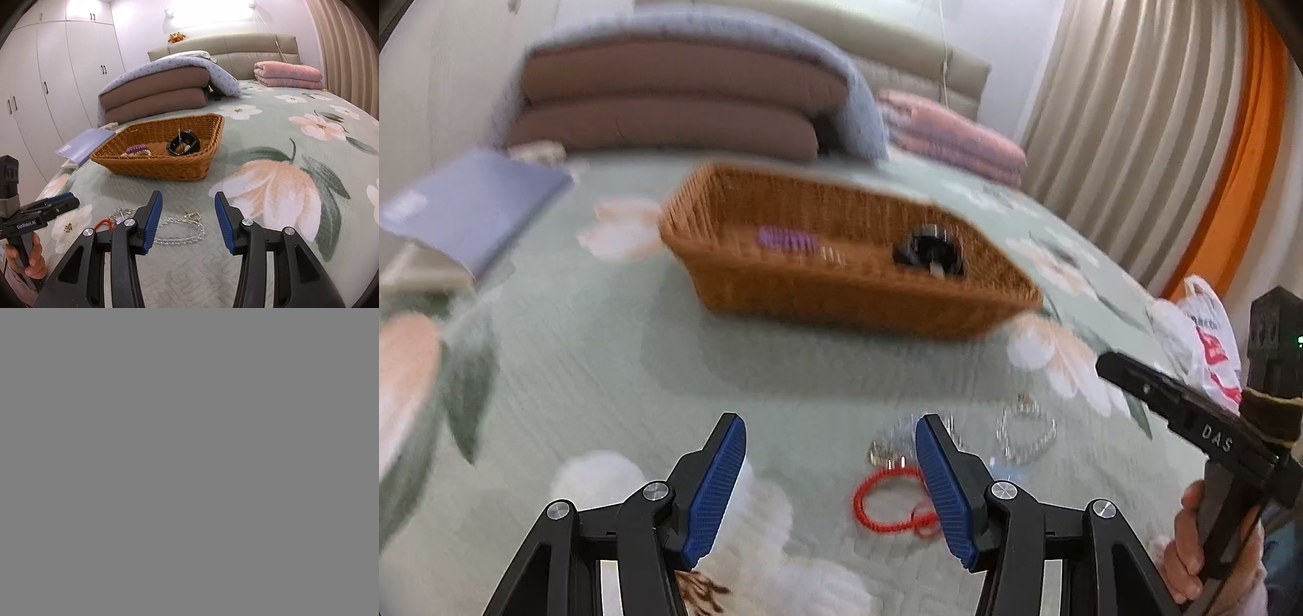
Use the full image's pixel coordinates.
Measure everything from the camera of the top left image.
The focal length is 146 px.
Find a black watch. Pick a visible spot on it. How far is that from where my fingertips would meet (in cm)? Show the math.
Where the fingertips would meet: at (190, 198), depth ≈ 12.9 cm
Black watch: at (183, 143), depth ≈ 31.5 cm
Ahead = object depth − fingertip depth = 31.5 − 12.9 = 18.6 cm
Right of the fingertips ≈ -1.2 cm
Down from the fingertips ≈ -6.8 cm
Total distance = √(ahead² + right² + down²) = √(18.6² + (-1.2)² + (-6.8)²) = 19.8 cm
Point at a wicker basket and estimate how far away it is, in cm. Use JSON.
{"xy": [166, 169], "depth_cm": 22.8}
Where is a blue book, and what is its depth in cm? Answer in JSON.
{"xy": [87, 142], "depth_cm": 51.2}
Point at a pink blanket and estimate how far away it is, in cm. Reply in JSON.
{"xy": [288, 73], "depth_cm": 81.8}
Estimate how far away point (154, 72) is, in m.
0.625
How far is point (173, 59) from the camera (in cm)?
58.2
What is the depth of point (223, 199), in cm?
11.3
